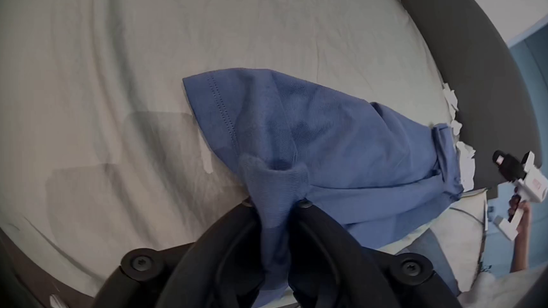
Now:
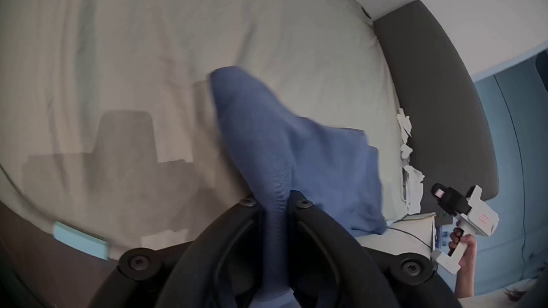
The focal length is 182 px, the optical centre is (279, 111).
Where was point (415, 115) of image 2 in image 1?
[459, 89]
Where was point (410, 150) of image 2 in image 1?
[460, 125]
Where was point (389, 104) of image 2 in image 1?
[434, 81]
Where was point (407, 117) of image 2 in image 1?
[452, 91]
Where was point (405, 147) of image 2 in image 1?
[455, 123]
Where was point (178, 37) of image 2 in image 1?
[256, 50]
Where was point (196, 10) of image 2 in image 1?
[262, 15]
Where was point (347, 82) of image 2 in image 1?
[404, 68]
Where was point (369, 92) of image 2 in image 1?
[419, 73]
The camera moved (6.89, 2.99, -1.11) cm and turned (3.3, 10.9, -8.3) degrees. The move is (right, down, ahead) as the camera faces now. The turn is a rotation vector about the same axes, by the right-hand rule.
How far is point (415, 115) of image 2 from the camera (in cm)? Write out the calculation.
In image 1: (459, 89)
Lens distortion: too large to triangulate
Estimated depth ≈ 84.2 cm
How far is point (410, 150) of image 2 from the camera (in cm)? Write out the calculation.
In image 1: (460, 125)
Lens distortion: too large to triangulate
Estimated depth ≈ 72.6 cm
